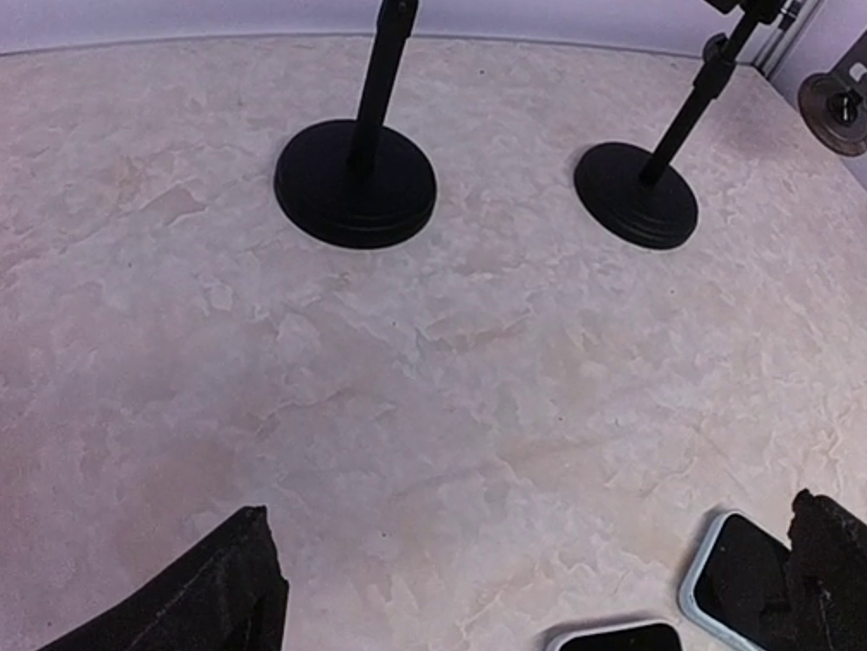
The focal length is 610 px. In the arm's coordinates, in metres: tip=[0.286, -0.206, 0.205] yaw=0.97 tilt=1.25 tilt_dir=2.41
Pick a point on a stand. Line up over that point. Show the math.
Stand: pixel (355, 185)
Where the gripper would land: (378, 646)
Gap right in the image ≈ -0.052 m
Gap up in the image ≈ 0.269 m
Image right, in the arm's axes = (cos(yaw), sin(yaw)) = (cos(0.97), sin(0.97)) = (0.565, 0.825)
Image up, in the arm's axes = (-sin(yaw), cos(yaw)) = (-0.825, 0.565)
Move = gap right · image right + gap up · image up = -0.052 · (0.565, 0.825) + 0.269 · (-0.825, 0.565) = (-0.251, 0.109) m
Target = tip + move = (0.286, -0.206) + (-0.251, 0.109) = (0.035, -0.097) m
Distance to move = √((-0.251)² + 0.109²) = 0.274 m
Lined up to begin with (within 0.02 m)? 0.274 ≥ 0.02, so no
